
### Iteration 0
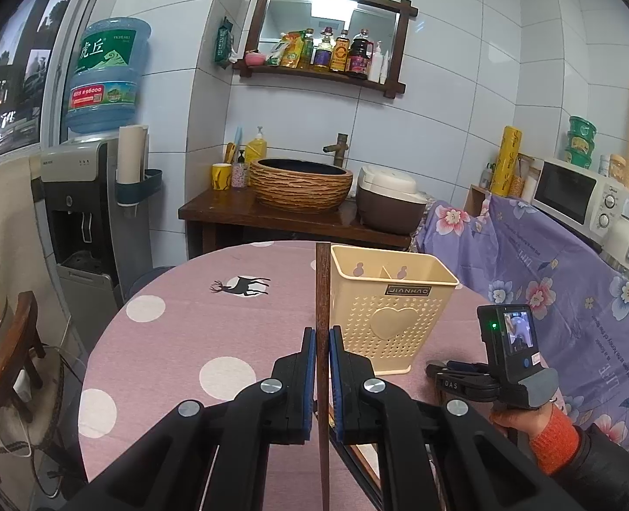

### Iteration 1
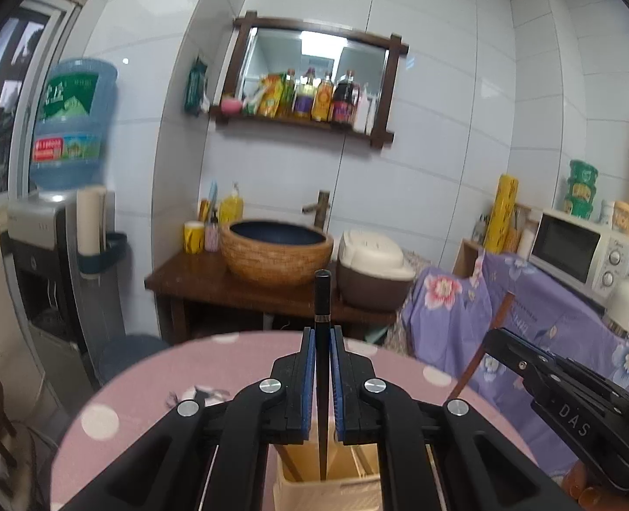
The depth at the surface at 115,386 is 31.9 centimetres.
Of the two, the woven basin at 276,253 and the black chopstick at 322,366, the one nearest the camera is the black chopstick.
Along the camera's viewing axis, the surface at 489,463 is 4.2 centimetres out.
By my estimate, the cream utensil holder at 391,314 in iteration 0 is 27.1 centimetres from the camera.
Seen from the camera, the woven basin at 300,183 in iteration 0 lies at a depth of 81.1 centimetres.
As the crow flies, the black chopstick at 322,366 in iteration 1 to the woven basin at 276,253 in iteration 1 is 63.4 centimetres.
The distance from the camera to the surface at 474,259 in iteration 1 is 111.3 centimetres.
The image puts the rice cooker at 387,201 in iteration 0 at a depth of 78.0 centimetres.
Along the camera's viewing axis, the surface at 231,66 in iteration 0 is 93.4 centimetres out.
